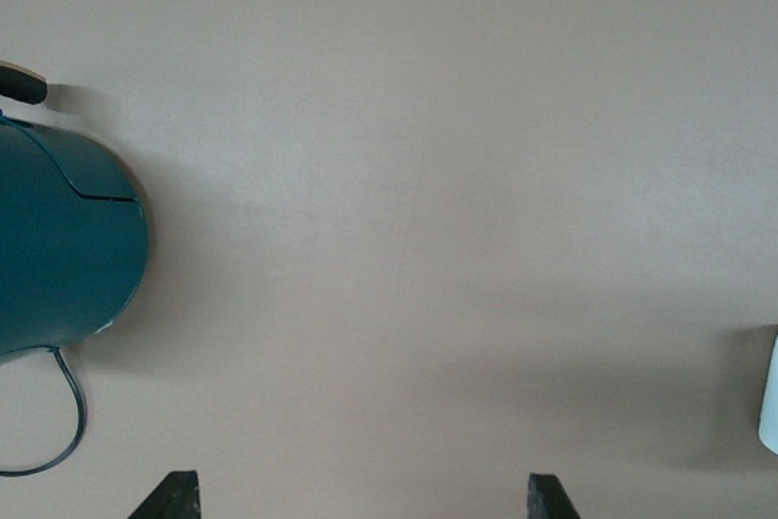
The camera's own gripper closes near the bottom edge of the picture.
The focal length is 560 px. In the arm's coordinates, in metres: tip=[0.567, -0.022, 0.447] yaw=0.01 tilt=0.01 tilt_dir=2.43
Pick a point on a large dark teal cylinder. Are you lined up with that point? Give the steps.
Large dark teal cylinder: pixel (40, 236)
Going straight down, the gripper lands at: (392, 321)
Gap right in the picture ≈ -0.266 m
Gap up in the picture ≈ 0.095 m
Picture right, in the arm's axes = (cos(yaw), sin(yaw)) = (cos(0.01), sin(0.01)) = (1.000, 0.010)
Picture up, in the arm's axes = (-sin(yaw), cos(yaw)) = (-0.010, 1.000)
Move = gap right × picture right + gap up × picture up = -0.266 × (1.000, 0.010) + 0.095 × (-0.010, 1.000) = (-0.267, 0.092) m
Target = tip + move = (0.567, -0.022) + (-0.267, 0.092) = (0.300, 0.070) m
Length of the move = √((-0.267)² + 0.092²) = 0.282 m
Lined up (within 0.02 m)? 0.282 ≥ 0.02, so no
